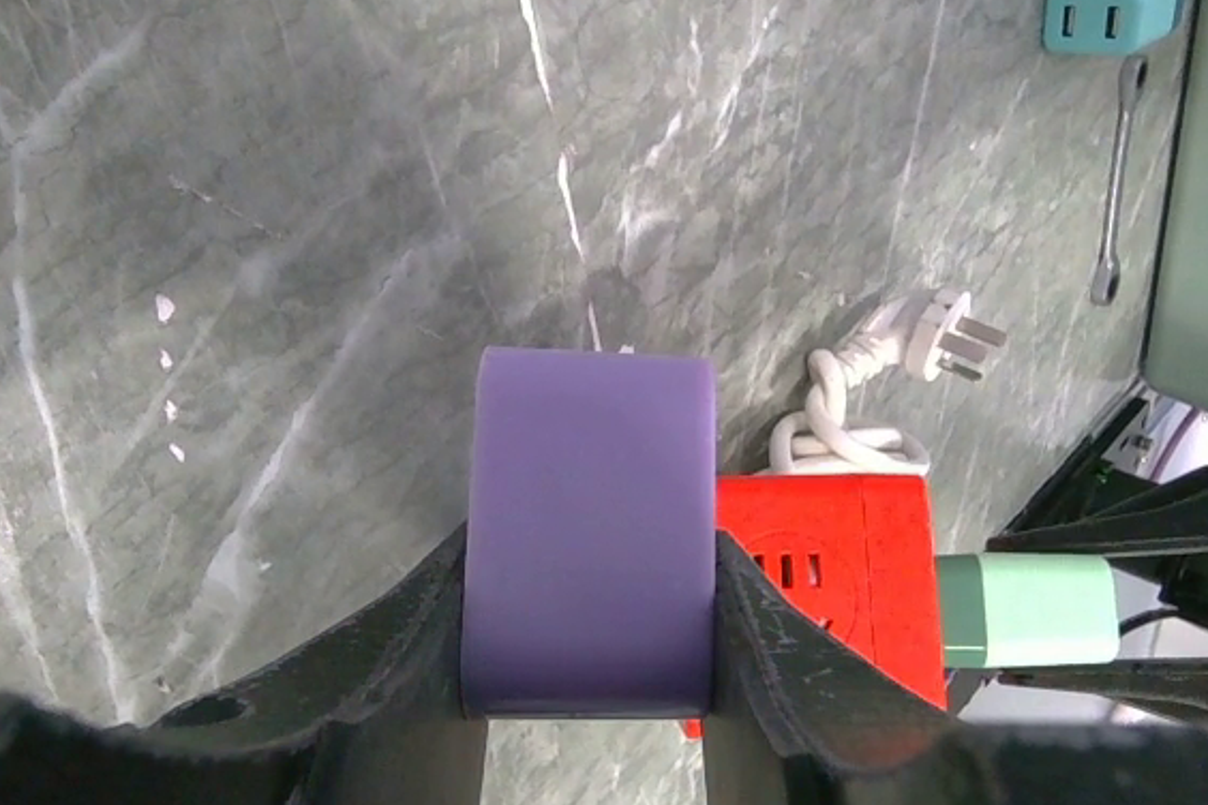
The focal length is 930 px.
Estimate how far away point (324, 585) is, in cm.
22.3
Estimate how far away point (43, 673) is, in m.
0.18
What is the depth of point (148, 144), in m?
0.17
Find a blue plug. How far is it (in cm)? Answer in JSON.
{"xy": [1114, 5], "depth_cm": 36.9}
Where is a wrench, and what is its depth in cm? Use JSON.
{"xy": [1127, 105], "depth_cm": 47.9}
